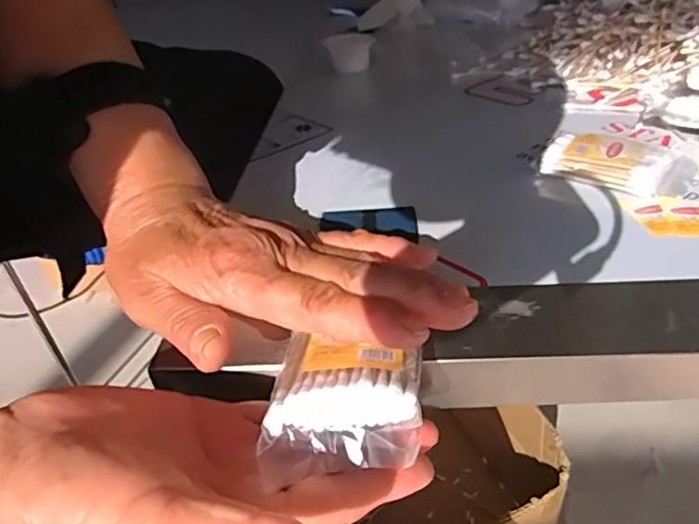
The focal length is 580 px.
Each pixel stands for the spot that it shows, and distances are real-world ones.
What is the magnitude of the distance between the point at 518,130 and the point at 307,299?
400 mm

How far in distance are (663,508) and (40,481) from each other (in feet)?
2.30

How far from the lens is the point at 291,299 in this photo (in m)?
0.23

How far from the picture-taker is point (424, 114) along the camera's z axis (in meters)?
0.65

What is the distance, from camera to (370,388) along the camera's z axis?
210mm

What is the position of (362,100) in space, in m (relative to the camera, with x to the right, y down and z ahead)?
(0.017, -0.168, 0.638)

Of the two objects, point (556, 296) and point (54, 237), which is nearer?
point (556, 296)

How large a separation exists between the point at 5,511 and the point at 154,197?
14.8 centimetres

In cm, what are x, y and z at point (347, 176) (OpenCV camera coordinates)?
(0.1, -6.0, 43.1)

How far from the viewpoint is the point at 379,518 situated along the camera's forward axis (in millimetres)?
676

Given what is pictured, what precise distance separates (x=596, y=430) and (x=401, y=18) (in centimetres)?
59.4

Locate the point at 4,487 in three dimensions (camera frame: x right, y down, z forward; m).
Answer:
(-0.096, 0.064, 0.169)

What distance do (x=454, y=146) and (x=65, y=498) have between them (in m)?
0.52

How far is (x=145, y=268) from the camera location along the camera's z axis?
24.6 cm

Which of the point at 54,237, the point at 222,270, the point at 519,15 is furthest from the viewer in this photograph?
the point at 519,15

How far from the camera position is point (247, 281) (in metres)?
0.23

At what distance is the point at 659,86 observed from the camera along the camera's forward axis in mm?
510

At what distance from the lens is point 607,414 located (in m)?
0.78

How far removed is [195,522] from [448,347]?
0.14 m

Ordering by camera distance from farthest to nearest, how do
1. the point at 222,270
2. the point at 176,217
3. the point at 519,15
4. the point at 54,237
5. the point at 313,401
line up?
the point at 519,15 → the point at 54,237 → the point at 176,217 → the point at 222,270 → the point at 313,401

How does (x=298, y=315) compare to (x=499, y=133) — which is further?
(x=499, y=133)

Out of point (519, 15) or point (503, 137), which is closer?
point (503, 137)

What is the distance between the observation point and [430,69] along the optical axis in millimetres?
643
